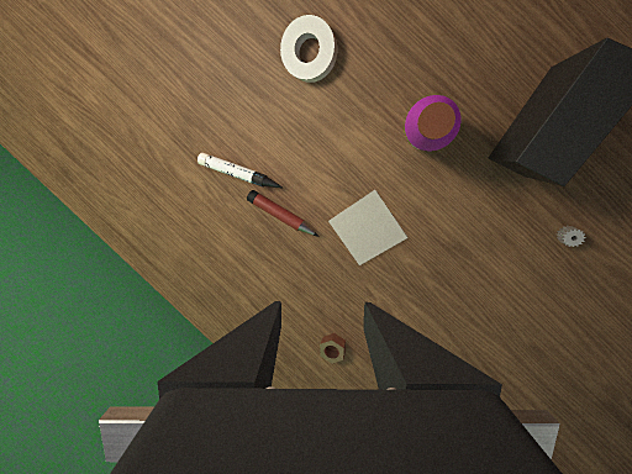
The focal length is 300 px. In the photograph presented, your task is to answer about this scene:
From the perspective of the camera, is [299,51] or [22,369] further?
[22,369]

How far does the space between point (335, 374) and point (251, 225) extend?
0.29 m

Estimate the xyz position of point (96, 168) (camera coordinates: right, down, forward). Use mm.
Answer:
(-386, -121, 525)

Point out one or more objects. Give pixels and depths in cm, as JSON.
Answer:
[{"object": "bottle", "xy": [432, 122], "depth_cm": 26.0}, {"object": "tile", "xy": [368, 227], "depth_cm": 42.3}, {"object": "box", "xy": [569, 114], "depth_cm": 25.3}, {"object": "gear", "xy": [570, 236], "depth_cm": 34.7}, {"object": "nut", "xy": [332, 353], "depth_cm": 49.3}, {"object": "marker", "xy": [279, 212], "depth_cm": 43.6}]

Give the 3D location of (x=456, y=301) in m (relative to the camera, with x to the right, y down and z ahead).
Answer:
(0.198, 0.092, 0.422)

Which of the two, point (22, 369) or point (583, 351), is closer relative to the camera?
point (583, 351)

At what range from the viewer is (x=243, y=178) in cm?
43.7

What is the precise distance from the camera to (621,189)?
13.22 inches

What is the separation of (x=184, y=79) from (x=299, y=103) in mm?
180

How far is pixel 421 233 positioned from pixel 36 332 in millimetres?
664

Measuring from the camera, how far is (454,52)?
34.1cm

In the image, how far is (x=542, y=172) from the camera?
26.9 centimetres

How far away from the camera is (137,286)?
708 mm

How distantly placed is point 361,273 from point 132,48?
478 mm

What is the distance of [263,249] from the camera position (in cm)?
48.2

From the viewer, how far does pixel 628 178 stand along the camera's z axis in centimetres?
33.1

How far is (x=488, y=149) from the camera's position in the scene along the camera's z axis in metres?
0.36

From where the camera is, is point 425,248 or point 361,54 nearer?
point 361,54
